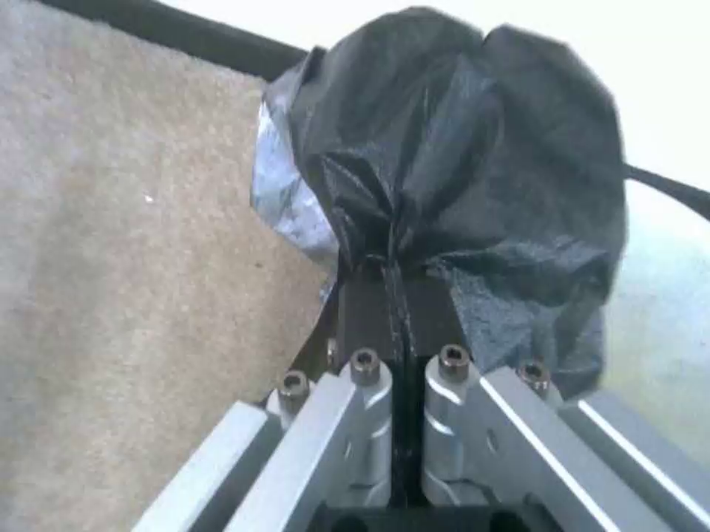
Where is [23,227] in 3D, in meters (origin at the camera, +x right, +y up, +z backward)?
(-0.393, 0.034, -0.418)

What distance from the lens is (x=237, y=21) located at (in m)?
0.454

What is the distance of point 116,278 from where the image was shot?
417mm

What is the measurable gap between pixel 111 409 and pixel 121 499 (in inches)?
2.77

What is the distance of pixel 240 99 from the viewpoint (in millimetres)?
497

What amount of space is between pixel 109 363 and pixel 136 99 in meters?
0.262

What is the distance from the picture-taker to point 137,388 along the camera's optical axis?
1.289 ft

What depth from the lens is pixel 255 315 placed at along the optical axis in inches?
16.79

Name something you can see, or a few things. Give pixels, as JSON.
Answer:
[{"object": "trash bag", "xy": [459, 147]}, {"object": "pale trash bin", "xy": [659, 311]}]

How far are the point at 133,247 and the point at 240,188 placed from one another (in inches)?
5.37

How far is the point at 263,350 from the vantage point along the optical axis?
16.49 inches

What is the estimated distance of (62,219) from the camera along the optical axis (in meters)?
0.426

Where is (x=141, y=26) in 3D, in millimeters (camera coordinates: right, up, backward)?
(-297, 248, -489)

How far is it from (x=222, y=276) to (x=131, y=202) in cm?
13.6

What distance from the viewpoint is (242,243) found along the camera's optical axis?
0.446 meters
